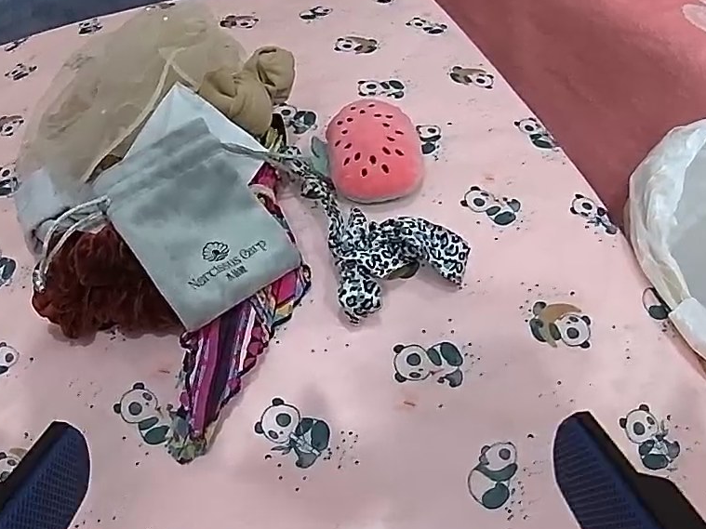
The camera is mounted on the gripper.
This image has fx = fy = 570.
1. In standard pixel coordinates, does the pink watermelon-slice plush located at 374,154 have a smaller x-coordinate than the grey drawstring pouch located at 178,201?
no
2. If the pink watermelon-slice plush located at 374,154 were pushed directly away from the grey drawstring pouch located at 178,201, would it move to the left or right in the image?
right
